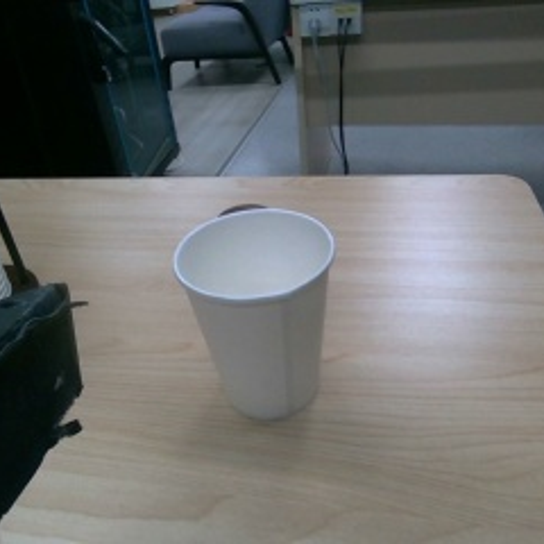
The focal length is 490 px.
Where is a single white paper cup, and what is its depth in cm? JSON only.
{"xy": [257, 311], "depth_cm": 20.6}
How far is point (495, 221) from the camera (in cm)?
40.1
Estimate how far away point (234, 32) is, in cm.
301.1
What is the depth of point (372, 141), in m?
2.298
